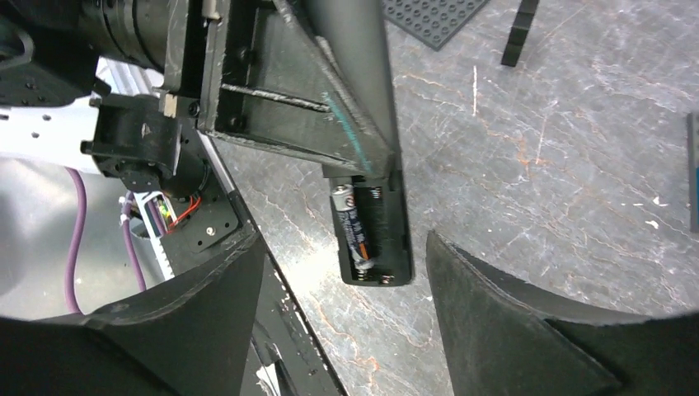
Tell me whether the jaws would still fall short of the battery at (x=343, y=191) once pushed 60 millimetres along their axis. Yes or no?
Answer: no
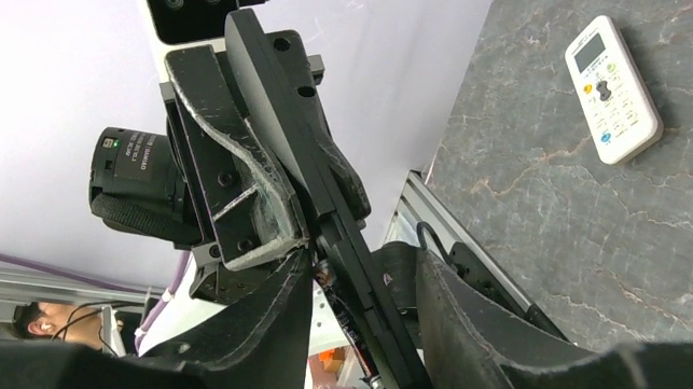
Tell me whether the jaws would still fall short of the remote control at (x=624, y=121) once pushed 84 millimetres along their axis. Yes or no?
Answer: yes
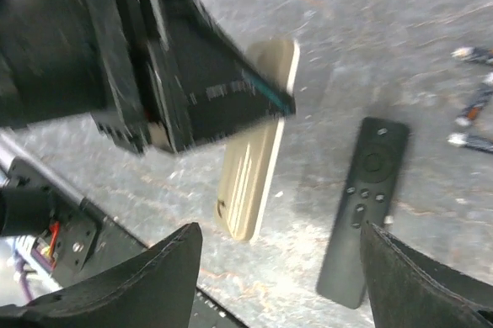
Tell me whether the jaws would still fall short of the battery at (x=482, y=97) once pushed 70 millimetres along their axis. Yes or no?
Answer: yes
